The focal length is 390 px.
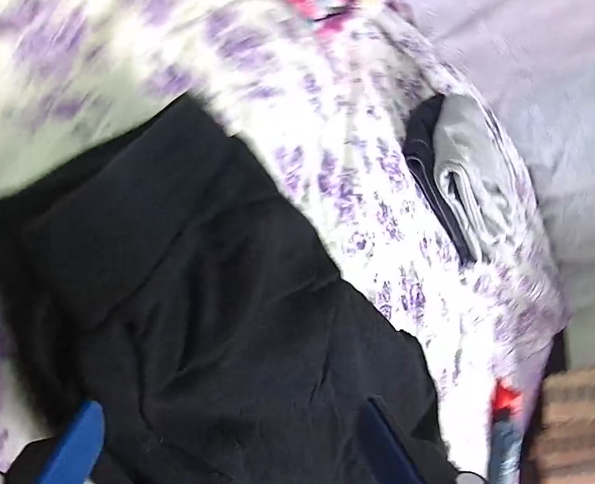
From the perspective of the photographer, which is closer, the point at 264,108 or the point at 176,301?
the point at 176,301

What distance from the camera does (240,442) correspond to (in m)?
0.16

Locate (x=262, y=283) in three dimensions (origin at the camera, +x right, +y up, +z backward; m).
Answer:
(-0.015, -0.018, -0.174)

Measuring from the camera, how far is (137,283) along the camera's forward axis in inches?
5.01

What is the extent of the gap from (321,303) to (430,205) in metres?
0.42

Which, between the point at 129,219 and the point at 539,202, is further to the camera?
the point at 539,202

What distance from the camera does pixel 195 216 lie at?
155mm

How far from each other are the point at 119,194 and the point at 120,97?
8.5 centimetres

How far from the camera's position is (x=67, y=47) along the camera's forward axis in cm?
16.2

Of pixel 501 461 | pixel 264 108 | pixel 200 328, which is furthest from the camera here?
pixel 501 461

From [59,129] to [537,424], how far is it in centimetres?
117.0

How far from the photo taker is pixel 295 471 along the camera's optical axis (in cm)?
18.1

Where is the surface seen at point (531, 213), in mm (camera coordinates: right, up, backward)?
(587, 92, -852)

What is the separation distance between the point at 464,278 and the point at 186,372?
23.11 inches

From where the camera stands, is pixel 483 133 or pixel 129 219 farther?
pixel 483 133

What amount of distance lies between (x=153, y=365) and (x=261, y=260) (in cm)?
6.7

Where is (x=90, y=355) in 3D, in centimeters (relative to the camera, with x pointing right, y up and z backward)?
(-6.8, -3.7, -11.3)

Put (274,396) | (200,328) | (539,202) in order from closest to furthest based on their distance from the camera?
(200,328) → (274,396) → (539,202)

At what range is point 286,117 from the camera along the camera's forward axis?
296 mm

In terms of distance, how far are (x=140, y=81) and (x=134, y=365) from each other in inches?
6.18

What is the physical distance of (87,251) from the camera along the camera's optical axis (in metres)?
0.11

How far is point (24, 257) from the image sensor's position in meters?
0.10

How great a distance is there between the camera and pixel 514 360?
852mm
